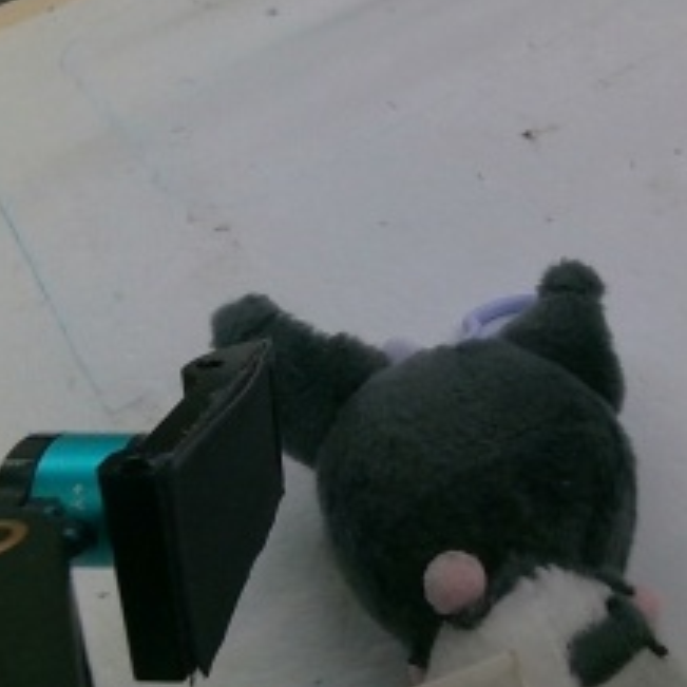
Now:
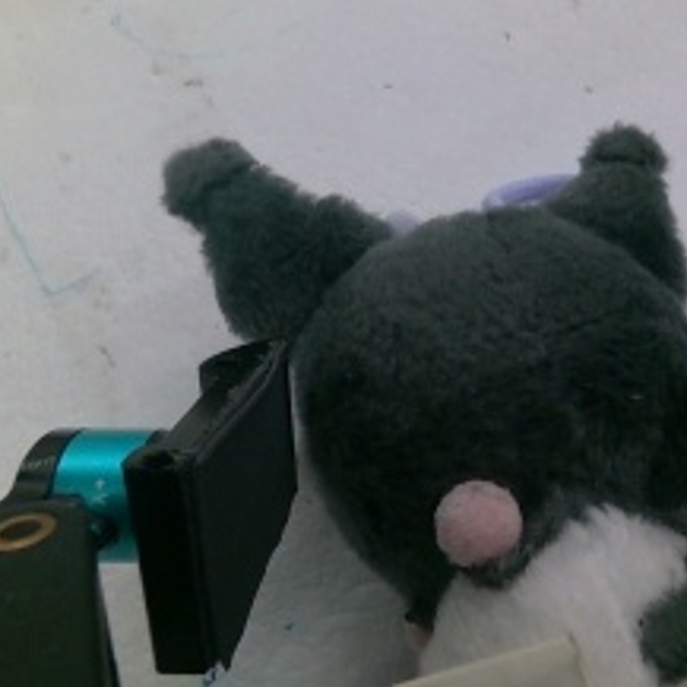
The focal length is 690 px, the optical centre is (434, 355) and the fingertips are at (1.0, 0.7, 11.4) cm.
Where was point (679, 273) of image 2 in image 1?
[613, 379]
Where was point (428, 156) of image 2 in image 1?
[418, 283]
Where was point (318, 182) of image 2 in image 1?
[328, 309]
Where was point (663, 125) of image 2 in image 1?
[610, 247]
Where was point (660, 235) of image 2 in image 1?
[597, 350]
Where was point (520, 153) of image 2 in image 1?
[494, 276]
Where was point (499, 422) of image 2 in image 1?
[467, 507]
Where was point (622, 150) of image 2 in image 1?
[567, 281]
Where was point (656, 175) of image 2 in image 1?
[595, 300]
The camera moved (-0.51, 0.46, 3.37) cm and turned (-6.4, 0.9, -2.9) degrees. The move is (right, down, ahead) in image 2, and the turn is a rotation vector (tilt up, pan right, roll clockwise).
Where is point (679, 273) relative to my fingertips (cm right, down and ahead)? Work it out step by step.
In image 1: (613, 379)
Lens distortion: small
Without the rotation = (613, 379) rotated by (6.4, -0.9, 2.9) degrees = (602, 311)
Parallax in x = 602 - 679 = -77 px
Pixels from centre = 602 - 434 = 168 px
Depth = (focal length * move right - pixels from centre * move ahead) / parallax = (690 * (-0.51) - 168 * 3.37) / (-77) = (-351.9 - 566.16) / (-77) = -918.06 / (-77) = 11.9 cm
Right of the camera = (x - centre x) * depth / focal length = (679 - 434) * 11.9 / 690 = 4.2 cm
Down from the camera = (y - centre y) * depth / focal length = (273 - 355) * 11.9 / 690 = -1.4 cm
Offset = (right, down, depth) - fingertips = (4.2, -1.4, 11.9) - (1.0, 0.7, 11.4) = (3.2, -2.1, 0.5) cm
Is that point where the fingertips would close? no
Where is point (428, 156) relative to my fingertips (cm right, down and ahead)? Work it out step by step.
In image 1: (418, 283)
Lens distortion: small
Without the rotation = (418, 283) rotated by (6.4, -0.9, 2.9) degrees = (412, 203)
Parallax in y = 203 - 156 = 47 px
Pixels from centre = 203 - 355 = -152 px
Depth = (focal length * move down - pixels from centre * move ahead) / parallax = (690 * 0.46 - (-152) * 3.37) / 47 = (317.4 - (-512.24)) / 47 = 829.64 / 47 = 17.7 cm
Right of the camera = (x - centre x) * depth / focal length = (428 - 434) * 17.7 / 690 = -0.2 cm
Down from the camera = (y - centre y) * depth / focal length = (156 - 355) * 17.7 / 690 = -5.1 cm
Offset = (right, down, depth) - fingertips = (-0.2, -5.1, 17.7) - (1.0, 0.7, 11.4) = (-1.2, -5.8, 6.3) cm
Is that point where the fingertips would close? no
